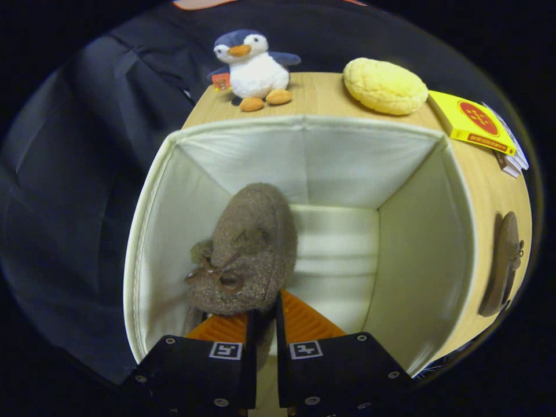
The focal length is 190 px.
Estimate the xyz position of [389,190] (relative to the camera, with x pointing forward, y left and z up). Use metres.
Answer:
(0.173, -0.115, 0.023)

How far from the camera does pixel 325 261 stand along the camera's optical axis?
0.225 meters

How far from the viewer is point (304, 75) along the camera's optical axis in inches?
15.08

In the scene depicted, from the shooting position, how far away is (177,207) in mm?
135

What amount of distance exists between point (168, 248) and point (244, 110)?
1.161 ft

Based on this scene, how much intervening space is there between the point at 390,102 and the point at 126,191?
827mm

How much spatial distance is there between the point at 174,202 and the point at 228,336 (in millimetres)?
114

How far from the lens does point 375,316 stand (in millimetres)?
169

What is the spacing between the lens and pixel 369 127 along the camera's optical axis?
0.317 ft

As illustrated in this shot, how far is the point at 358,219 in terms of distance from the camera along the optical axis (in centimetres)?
22.9

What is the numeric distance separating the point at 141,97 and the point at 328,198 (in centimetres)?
77.9

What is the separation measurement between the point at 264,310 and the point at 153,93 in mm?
855

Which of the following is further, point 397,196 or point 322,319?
point 397,196

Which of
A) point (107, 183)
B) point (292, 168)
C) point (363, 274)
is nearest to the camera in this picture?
point (292, 168)

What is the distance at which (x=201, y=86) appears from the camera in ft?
1.997

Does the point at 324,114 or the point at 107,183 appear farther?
the point at 107,183

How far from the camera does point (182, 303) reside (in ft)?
0.426

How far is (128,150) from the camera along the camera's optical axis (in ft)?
1.751

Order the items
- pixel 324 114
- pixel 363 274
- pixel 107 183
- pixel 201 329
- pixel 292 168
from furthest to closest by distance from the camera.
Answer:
pixel 107 183 → pixel 324 114 → pixel 363 274 → pixel 292 168 → pixel 201 329

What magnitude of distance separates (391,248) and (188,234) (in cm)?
20.3

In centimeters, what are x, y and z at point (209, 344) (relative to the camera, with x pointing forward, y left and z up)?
(5.8, 2.9, -6.9)

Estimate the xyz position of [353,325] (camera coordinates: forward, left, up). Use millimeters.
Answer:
(192, -104, -175)

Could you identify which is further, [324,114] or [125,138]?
[125,138]
